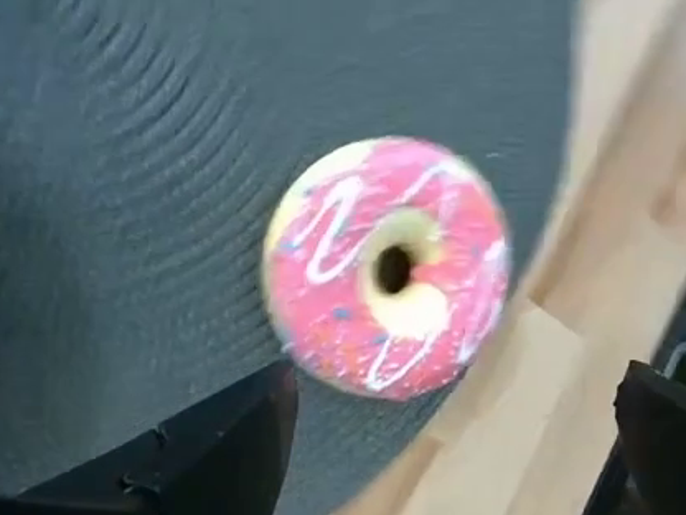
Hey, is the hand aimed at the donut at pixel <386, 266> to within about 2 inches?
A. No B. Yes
B
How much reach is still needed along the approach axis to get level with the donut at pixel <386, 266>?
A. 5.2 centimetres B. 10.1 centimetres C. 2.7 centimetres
A
